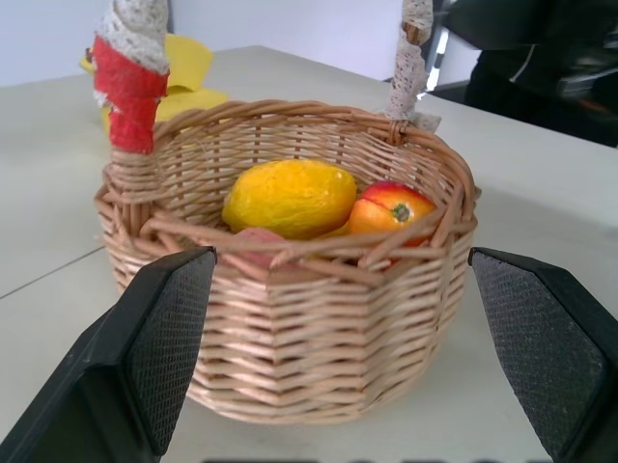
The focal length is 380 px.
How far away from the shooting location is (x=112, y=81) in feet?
0.42

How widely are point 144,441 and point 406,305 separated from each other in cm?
11.8

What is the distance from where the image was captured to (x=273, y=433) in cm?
18.9

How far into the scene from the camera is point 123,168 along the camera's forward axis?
0.475 ft

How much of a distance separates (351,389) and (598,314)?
125mm

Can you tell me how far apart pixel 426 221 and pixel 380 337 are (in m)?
0.05

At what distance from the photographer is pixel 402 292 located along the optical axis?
0.509 ft

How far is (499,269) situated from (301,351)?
0.299 feet

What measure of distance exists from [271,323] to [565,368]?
0.10 metres

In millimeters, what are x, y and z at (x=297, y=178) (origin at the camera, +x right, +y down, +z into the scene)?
(-7, -36, 254)

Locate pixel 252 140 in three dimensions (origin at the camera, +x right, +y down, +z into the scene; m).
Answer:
(-0.045, -0.075, 0.306)

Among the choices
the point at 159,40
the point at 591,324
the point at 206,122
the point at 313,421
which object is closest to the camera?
the point at 591,324

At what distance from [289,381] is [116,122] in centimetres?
12.4

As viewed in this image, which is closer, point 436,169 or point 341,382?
point 341,382

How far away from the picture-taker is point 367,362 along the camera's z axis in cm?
16.7

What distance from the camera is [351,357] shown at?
160mm

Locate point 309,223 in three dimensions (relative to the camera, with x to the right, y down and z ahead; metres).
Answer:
(0.000, -0.006, 0.252)

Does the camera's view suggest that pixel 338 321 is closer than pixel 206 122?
Yes

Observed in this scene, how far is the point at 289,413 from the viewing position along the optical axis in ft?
0.57

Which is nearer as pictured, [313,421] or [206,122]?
[313,421]

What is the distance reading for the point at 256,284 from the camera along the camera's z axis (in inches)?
5.36

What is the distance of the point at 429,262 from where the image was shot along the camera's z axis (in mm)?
153

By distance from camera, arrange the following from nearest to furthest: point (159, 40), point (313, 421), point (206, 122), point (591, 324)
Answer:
point (591, 324) → point (159, 40) → point (313, 421) → point (206, 122)
